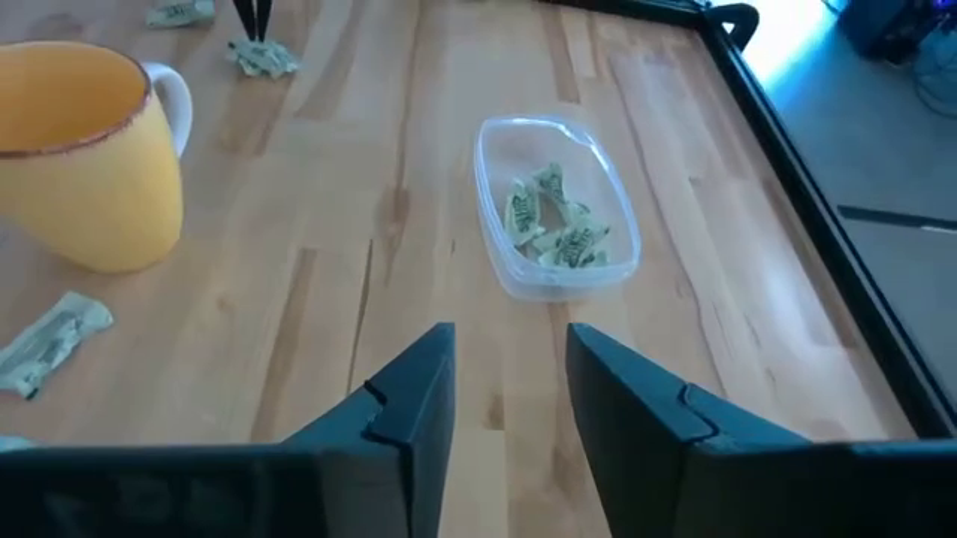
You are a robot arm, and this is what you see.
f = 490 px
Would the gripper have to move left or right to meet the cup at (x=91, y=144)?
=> left
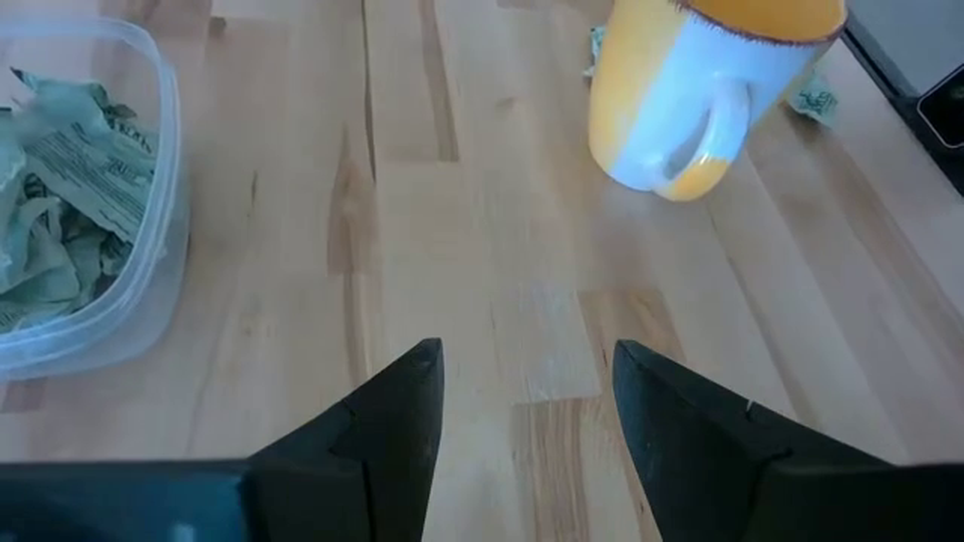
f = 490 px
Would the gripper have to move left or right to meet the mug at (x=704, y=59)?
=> right
